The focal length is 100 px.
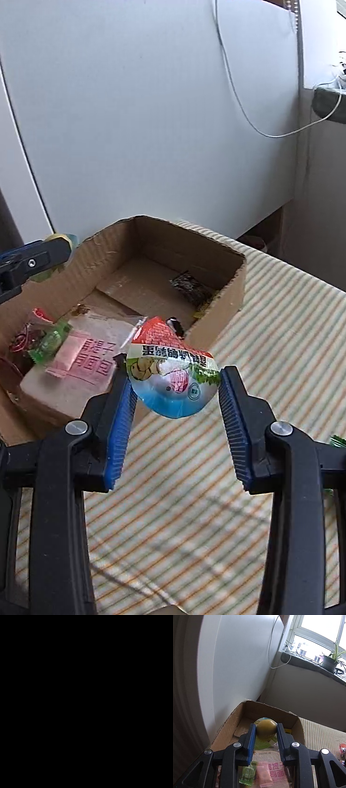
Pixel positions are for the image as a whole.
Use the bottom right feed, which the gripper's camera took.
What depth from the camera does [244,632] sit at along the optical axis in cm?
17.9

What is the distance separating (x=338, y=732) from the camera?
32.5 cm

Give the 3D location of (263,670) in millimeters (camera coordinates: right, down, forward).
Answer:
(20, -167, 506)

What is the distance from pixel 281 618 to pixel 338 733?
2.494 ft

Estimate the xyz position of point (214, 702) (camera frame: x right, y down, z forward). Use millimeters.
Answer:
(-94, 3, 189)

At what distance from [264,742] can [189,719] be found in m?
0.18

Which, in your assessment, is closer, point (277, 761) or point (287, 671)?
point (277, 761)

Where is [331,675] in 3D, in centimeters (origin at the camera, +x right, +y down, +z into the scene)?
(54.3, -19.8, 57.5)

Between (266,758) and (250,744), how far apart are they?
0.10 metres

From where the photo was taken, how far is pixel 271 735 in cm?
11.2

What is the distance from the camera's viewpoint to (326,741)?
0.896 ft

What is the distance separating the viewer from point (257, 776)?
0.13m

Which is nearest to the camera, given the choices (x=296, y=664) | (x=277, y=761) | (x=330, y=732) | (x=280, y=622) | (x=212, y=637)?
(x=212, y=637)

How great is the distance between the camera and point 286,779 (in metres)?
0.13

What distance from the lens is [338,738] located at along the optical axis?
29.1cm

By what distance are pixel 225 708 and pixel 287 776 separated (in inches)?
8.51

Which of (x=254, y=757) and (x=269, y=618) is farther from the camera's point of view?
(x=269, y=618)

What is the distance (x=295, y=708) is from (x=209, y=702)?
0.75 meters

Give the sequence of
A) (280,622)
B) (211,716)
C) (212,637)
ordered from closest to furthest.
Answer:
(212,637) → (211,716) → (280,622)

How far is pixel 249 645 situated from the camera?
0.24 meters

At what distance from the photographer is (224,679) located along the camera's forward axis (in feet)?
0.65

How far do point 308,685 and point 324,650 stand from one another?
0.94 meters

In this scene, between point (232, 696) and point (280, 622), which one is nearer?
point (232, 696)
